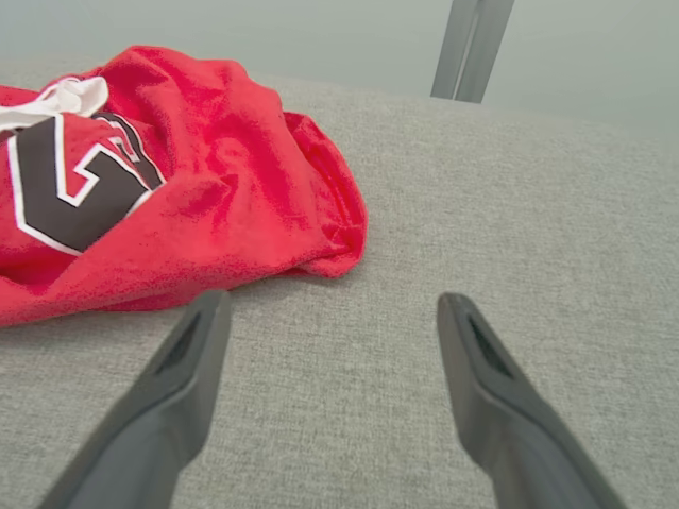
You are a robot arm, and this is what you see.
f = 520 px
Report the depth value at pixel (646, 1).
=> I'd estimate 673 millimeters.
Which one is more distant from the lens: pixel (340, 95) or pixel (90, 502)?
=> Looks like pixel (340, 95).
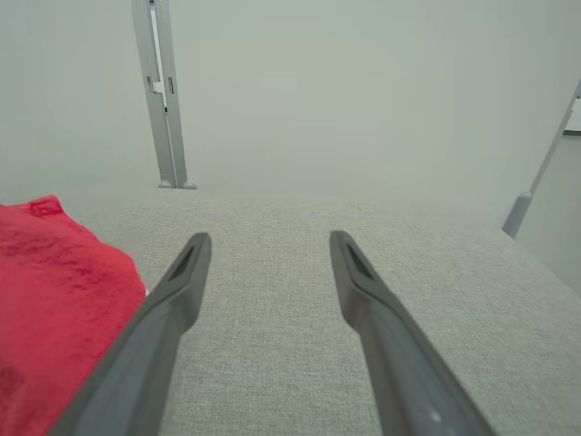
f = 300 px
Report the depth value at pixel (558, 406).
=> I'd estimate 217 millimeters.
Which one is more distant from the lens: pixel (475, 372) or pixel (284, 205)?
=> Looks like pixel (284, 205).
